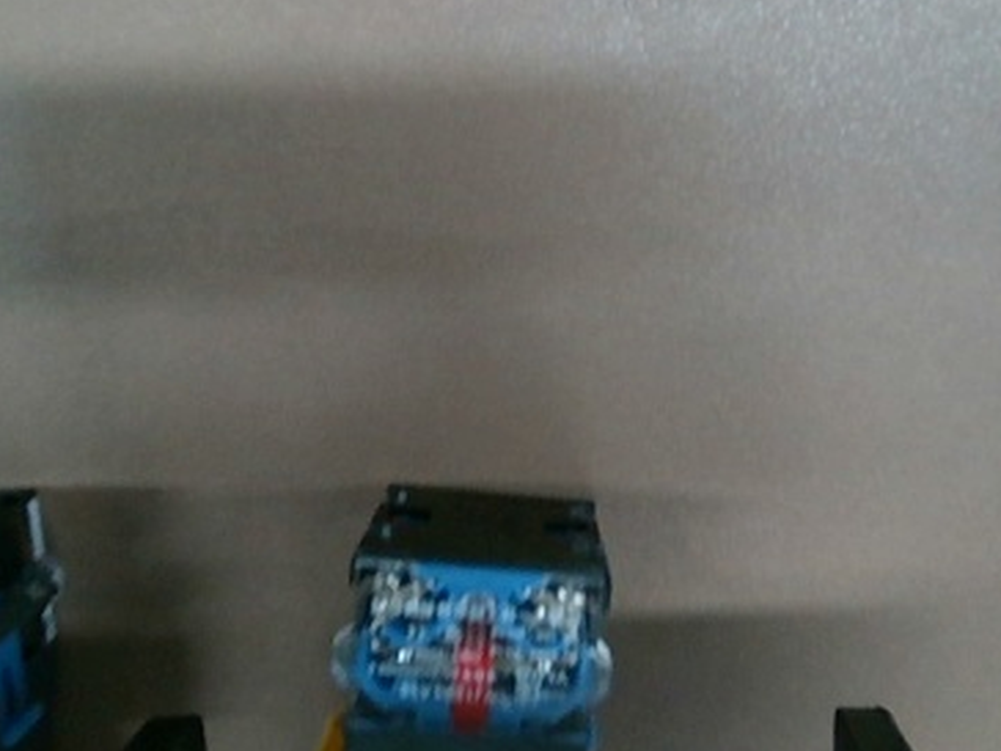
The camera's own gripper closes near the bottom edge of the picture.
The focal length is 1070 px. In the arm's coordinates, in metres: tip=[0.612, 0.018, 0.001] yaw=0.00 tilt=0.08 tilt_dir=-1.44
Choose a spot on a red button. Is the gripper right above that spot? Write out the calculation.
Red button: at (471, 642)
Going straight down, the gripper lands at: (522, 730)
Gap right in the picture ≈ -0.005 m
Gap up in the picture ≈ 0.024 m
Picture right, in the arm's axes = (cos(yaw), sin(yaw)) = (cos(0.00), sin(0.00)) = (1.000, 0.000)
Picture up, in the arm's axes = (-sin(yaw), cos(yaw)) = (0.000, 1.000)
Move = gap right · picture right + gap up · picture up = -0.005 · (1.000, 0.000) + 0.024 · (0.000, 1.000) = (-0.005, 0.024) m
Goal = tip + move = (0.612, 0.018) + (-0.005, 0.024) = (0.607, 0.042) m
Length of the move = √((-0.005)² + 0.024²) = 0.025 m
Lined up (within 0.02 m)? 0.025 ≥ 0.02, so no
